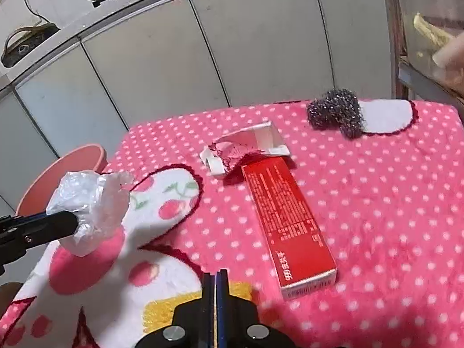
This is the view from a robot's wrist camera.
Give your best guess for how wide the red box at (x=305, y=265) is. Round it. ~4 cm
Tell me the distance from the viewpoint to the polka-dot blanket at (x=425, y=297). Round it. ~14 cm
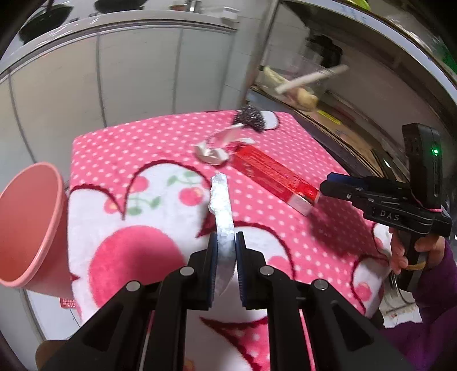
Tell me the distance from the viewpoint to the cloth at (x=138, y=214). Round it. ~18 cm
